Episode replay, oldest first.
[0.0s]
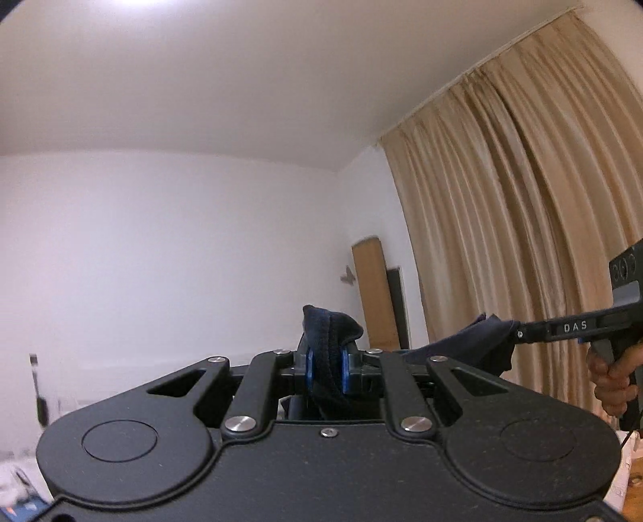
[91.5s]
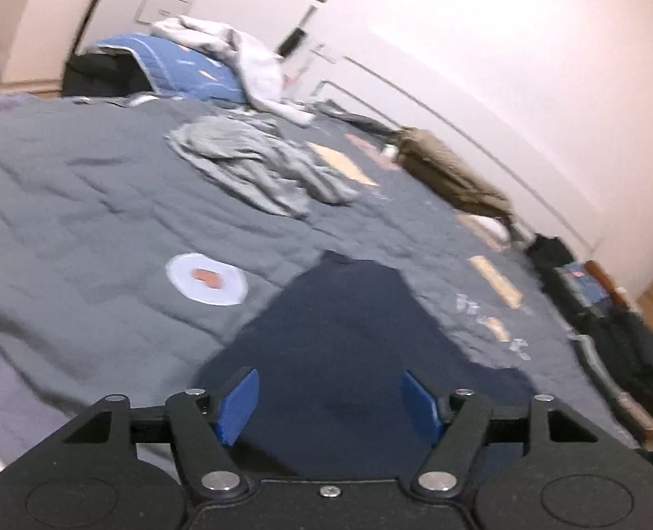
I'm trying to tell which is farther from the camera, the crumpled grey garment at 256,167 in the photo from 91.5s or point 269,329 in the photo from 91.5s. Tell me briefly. Probably the crumpled grey garment at 256,167 in the photo from 91.5s.
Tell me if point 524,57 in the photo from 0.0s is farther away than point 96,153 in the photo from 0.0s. nope
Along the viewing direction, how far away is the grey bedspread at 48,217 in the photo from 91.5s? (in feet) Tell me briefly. Approximately 0.8ft.
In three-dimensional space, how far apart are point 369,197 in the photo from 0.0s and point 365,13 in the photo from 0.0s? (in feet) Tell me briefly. Approximately 5.0ft.
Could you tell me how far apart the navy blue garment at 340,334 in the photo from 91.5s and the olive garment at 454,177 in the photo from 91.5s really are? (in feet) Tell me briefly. Looks like 4.6ft.
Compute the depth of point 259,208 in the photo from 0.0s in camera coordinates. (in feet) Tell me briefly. Close to 7.5ft.
